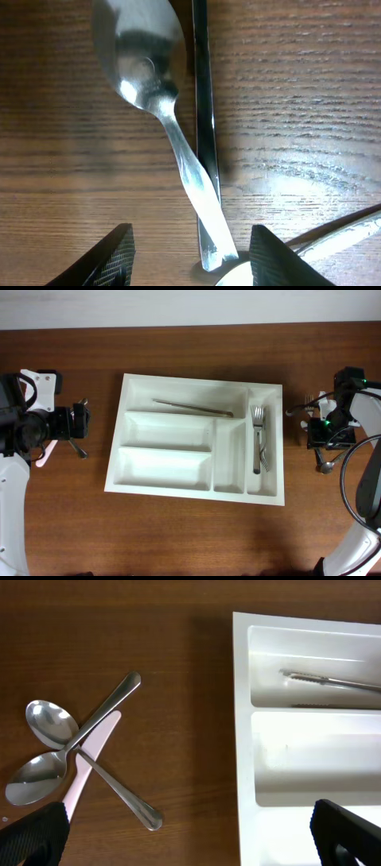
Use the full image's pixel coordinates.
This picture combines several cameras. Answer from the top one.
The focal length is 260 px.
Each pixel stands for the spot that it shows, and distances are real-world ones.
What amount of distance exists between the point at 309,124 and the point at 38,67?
101 millimetres

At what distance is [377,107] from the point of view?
0.299ft

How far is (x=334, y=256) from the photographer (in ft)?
0.417

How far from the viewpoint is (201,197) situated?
110 millimetres

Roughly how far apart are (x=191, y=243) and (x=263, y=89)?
0.082 metres

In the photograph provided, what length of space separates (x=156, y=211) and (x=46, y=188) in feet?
0.168

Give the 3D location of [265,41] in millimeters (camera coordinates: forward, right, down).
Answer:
(83, 24, -33)

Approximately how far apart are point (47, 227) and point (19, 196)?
0.069ft

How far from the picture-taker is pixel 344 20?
0.259 feet

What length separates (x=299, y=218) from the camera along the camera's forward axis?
0.117 meters

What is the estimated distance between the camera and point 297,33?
3.19 inches

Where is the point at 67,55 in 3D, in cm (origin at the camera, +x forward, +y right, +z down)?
(8.8, -4.3, -3.0)

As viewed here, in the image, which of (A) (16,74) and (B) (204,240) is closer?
(A) (16,74)

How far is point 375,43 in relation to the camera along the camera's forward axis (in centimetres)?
8.2

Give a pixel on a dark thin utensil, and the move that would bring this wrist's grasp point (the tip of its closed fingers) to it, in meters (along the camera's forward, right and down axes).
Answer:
[203,119], offset (0.001, 0.006, -0.043)

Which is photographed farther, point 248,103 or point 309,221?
point 309,221

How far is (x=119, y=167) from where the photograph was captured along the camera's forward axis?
0.357ft

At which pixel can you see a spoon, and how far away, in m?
[136,48], 0.084 m

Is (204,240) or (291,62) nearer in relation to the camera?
(291,62)
